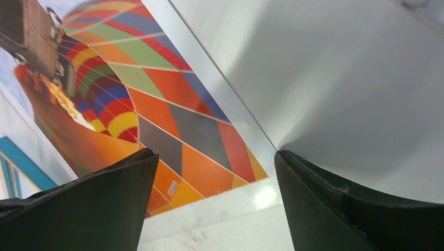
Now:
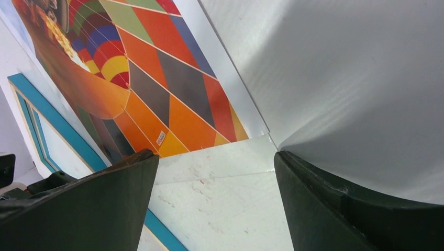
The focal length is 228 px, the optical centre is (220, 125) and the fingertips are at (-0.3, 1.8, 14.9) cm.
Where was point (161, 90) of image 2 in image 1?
[172, 140]
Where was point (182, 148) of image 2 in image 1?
[197, 195]
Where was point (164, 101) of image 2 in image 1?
[176, 151]
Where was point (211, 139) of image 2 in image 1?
[228, 183]
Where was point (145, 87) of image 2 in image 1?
[155, 139]
